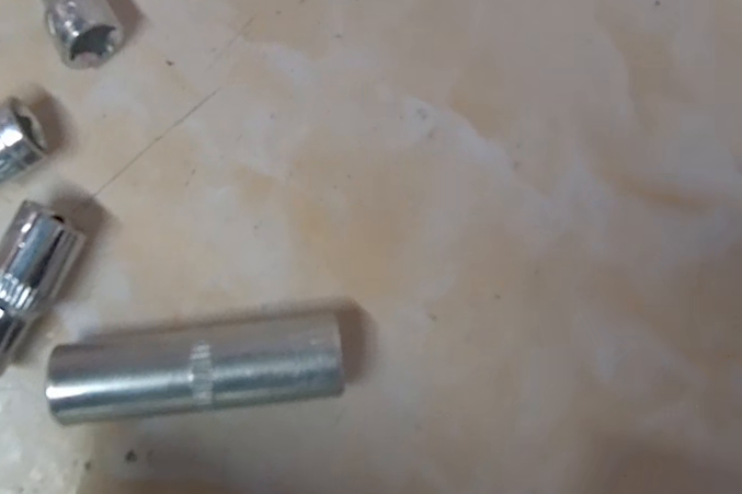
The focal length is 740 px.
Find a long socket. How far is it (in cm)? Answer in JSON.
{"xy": [248, 363], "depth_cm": 11.4}
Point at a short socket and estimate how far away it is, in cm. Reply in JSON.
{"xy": [87, 30], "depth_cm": 12.3}
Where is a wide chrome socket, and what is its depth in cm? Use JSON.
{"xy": [43, 243], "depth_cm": 11.9}
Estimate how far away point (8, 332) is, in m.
0.12
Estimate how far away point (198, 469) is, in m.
0.12
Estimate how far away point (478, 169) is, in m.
0.13
